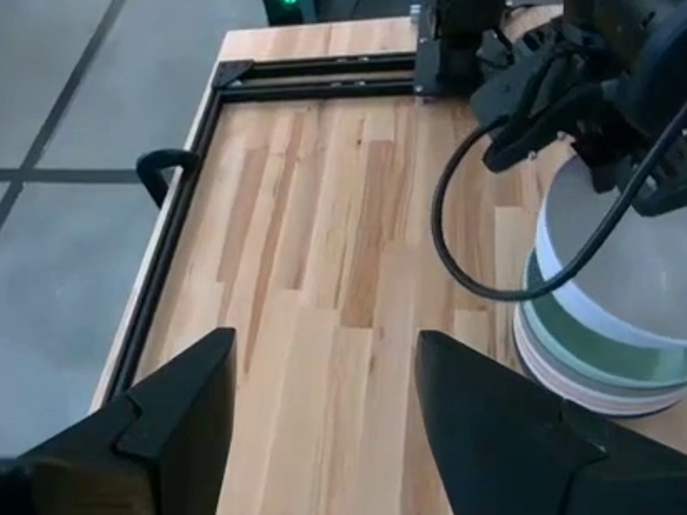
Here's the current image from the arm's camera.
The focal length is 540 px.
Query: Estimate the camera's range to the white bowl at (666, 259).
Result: about 413 millimetres
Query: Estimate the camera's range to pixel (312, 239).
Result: about 699 millimetres
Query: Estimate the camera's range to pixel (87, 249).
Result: about 1863 millimetres
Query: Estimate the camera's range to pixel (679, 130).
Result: about 265 millimetres
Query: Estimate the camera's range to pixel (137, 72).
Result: about 2405 millimetres
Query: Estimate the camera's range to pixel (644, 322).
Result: about 396 millimetres
